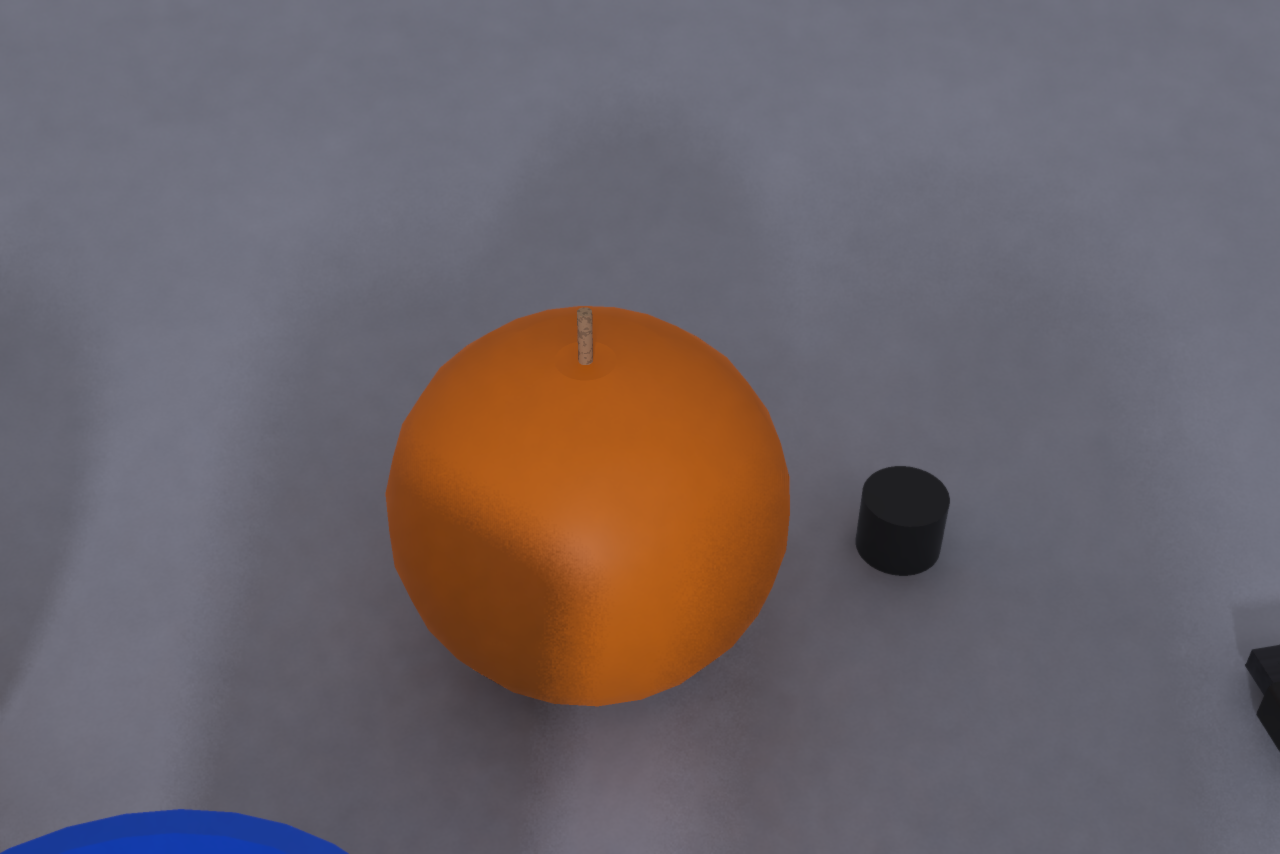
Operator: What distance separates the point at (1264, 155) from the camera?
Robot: 42.9 cm
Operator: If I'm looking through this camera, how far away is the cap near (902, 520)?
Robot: 30.0 cm
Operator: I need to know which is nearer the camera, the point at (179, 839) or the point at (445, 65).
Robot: the point at (179, 839)
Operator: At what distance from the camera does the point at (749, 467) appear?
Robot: 25.4 cm
